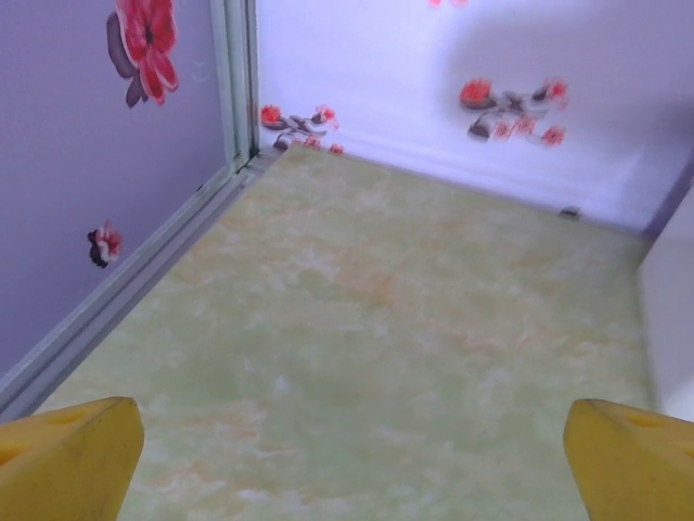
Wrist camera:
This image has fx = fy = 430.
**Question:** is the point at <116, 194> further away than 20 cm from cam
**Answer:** yes

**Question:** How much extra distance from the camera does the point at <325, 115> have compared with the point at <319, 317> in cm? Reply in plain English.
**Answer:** Just about 16.9 cm.

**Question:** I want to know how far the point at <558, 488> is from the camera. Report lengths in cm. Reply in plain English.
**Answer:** The camera is 25.9 cm from the point at <558, 488>.

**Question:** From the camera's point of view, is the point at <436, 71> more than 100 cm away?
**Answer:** no

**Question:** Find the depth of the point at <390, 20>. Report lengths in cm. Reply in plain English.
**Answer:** 42.0 cm.

